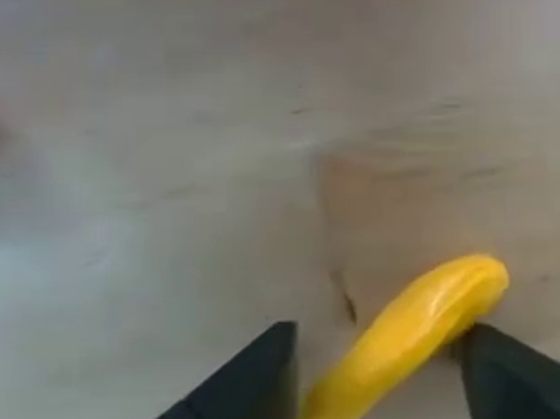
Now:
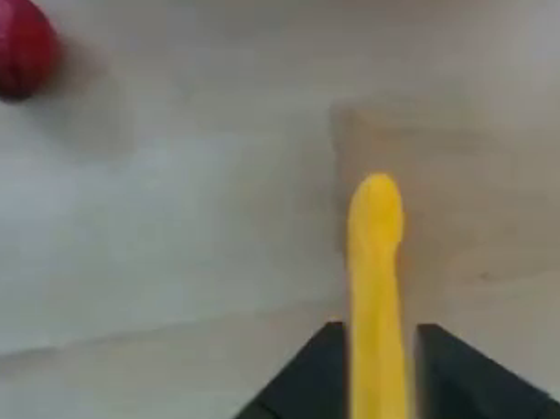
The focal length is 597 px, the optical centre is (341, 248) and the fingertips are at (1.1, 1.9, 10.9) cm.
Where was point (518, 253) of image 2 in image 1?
[556, 304]
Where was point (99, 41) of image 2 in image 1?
out of view
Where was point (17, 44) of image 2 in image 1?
out of view
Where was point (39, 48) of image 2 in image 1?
out of view
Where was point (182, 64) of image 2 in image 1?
[105, 115]
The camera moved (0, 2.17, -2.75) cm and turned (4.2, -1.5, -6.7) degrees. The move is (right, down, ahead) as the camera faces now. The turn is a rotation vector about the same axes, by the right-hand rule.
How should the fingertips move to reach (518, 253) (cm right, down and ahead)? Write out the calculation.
Match in image 1: (556, 304)
Lens distortion: small
Corrected for the turn = (556, 304) rotated by (-4.2, 1.5, 6.7) degrees = (566, 375)
Shift in y = 375 − 253 = 122 px
Pixels from centre = 375 − 248 = 127 px
Depth = (focal length × move down − pixels from centre × move ahead) ÷ shift = (597 × 2.17 − 127 × (-2.75)) ÷ 122 = (1295.49 − (-349.25)) ÷ 122 = 1644.74 ÷ 122 = 13.5 cm
Right of the camera = (x − centre x) × depth ÷ focal length = (518 − 341) × 13.5 ÷ 597 = 4.0 cm
Down from the camera = (y − centre y) × depth ÷ focal length = (253 − 248) × 13.5 ÷ 597 = 0.1 cm
Offset = (right, down, depth) − fingertips = (4.0, 0.1, 13.5) − (1.1, 1.9, 10.9) = (2.9, -1.8, 2.6) cm
Between the fingers? no
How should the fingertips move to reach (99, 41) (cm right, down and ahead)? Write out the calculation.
Match in image 1: out of view, so can't triangulate
Depth ≈ 13.5 cm
Right of the camera = (x − centre x) × depth ÷ focal length = (99 − 341) × 13.5 ÷ 597 = -5.5 cm
Down from the camera = (y − centre y) × depth ÷ focal length = (41 − 248) × 13.5 ÷ 597 = -4.7 cm
Offset = (right, down, depth) − fingertips = (-5.5, -4.7, 13.5) − (1.1, 1.9, 10.9) = (-6.6, -6.6, 2.6) cm
Between the fingers? no
